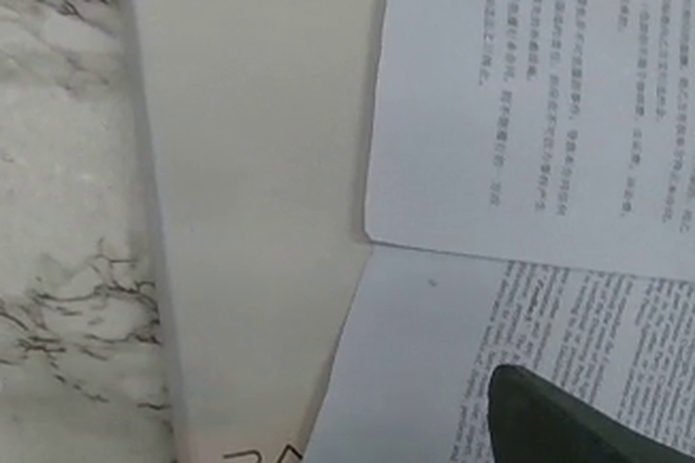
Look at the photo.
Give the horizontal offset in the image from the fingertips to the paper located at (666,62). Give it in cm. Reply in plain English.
Seen from the wrist camera, the paper located at (666,62) is offset from the fingertips by 14.7 centimeters right.

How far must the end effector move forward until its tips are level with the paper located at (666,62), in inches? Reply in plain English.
The approach depth from the fingertips to the paper located at (666,62) is about 6.7 inches.

